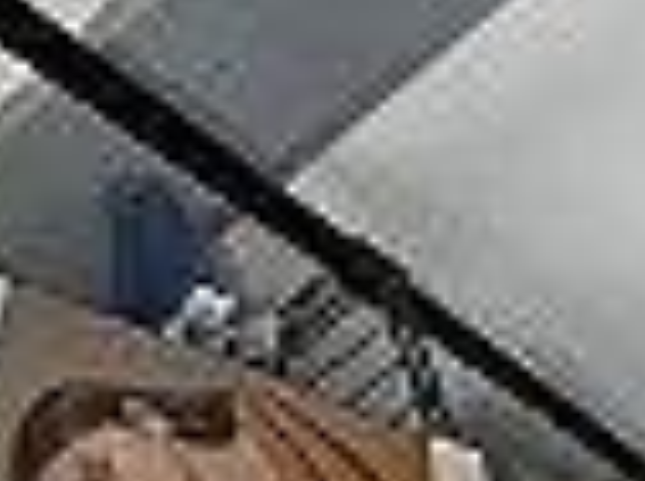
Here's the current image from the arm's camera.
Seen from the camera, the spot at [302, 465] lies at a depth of 14.9 inches.
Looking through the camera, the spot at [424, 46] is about 18.0 inches away.
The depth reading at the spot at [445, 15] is 17.6 inches.
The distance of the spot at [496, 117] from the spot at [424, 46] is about 4.1 inches.
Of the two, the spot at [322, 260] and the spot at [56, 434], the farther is the spot at [322, 260].
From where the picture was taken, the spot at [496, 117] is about 21.4 inches away.
